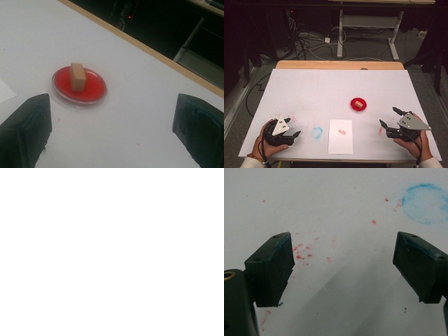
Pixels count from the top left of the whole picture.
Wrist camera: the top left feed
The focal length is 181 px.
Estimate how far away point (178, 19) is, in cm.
151.6
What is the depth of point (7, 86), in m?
0.23
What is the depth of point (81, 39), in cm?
39.5
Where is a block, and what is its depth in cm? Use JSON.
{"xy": [77, 76], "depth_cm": 22.7}
